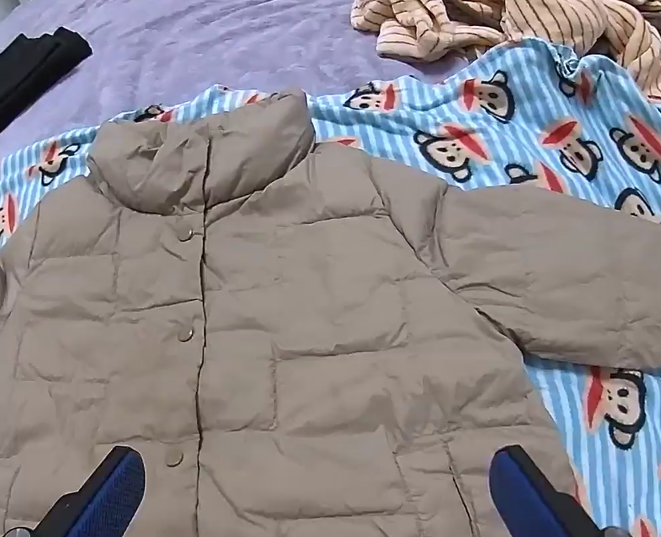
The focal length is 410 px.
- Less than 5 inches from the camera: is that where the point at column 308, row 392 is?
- No.
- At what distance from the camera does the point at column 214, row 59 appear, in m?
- Roughly 0.555 meters.
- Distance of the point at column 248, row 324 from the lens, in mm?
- Roughly 314 millimeters from the viewpoint.
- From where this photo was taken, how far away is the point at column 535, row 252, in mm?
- Somewhere near 319 millimeters.
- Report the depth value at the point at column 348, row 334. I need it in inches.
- Roughly 11.8 inches from the viewpoint.
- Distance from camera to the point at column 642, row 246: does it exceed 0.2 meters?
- Yes.
